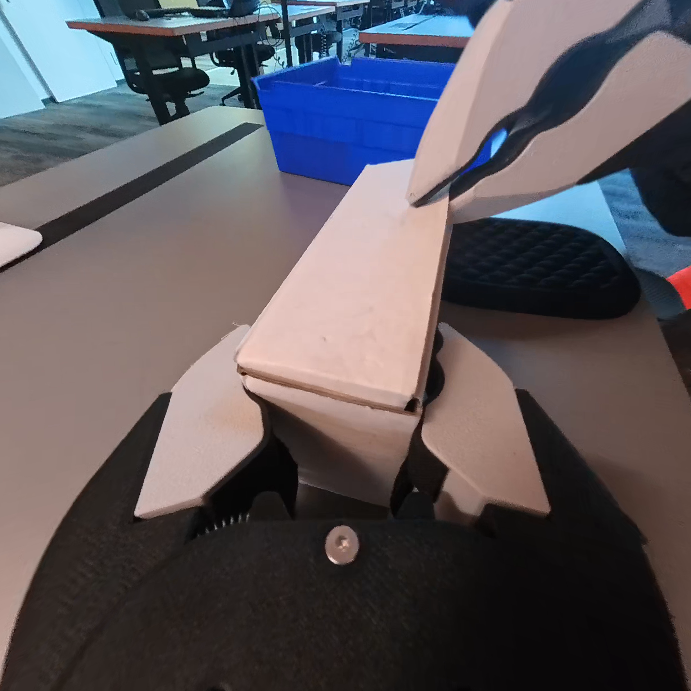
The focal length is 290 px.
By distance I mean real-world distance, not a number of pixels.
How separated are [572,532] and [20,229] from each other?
0.500m

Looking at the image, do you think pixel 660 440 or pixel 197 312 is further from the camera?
pixel 197 312

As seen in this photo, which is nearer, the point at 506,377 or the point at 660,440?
the point at 506,377

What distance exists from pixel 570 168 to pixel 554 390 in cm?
14.3

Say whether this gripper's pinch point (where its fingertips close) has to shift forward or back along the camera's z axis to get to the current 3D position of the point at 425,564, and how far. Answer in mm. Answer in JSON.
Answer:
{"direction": "back", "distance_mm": 97}

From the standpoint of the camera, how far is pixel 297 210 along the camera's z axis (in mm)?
353

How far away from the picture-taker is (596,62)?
9.6cm

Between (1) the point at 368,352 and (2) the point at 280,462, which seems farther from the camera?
(2) the point at 280,462

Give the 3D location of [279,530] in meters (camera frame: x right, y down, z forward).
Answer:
(-0.012, 0.033, 0.052)

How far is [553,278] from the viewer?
23.6 cm

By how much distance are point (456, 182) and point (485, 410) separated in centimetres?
8.8

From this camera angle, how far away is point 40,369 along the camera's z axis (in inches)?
8.04

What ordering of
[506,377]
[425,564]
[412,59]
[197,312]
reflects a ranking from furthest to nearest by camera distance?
[412,59] > [197,312] > [506,377] > [425,564]

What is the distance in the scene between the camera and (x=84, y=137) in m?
2.687

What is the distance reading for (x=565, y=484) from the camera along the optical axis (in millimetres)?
62

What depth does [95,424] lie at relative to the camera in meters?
0.179

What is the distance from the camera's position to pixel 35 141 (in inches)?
103.39

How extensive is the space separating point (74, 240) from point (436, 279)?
39.3 centimetres

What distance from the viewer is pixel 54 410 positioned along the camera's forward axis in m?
0.184

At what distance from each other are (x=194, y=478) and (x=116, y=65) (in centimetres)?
613.5

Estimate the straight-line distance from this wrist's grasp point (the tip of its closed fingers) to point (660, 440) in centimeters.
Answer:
20.2

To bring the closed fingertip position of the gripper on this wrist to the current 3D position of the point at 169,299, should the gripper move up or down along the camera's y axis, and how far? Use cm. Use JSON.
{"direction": "up", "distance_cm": 3.0}

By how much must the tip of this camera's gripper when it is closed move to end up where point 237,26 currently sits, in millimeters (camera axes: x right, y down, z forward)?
(-760, -2230, 1894)

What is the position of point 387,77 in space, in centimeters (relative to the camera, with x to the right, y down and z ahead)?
(6.4, -41.2, 44.6)

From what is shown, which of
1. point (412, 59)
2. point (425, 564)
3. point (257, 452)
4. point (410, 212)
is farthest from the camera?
point (412, 59)

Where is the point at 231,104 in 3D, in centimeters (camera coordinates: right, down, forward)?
(-131.4, -278.3, 334.3)

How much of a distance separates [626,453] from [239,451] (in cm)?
21.6
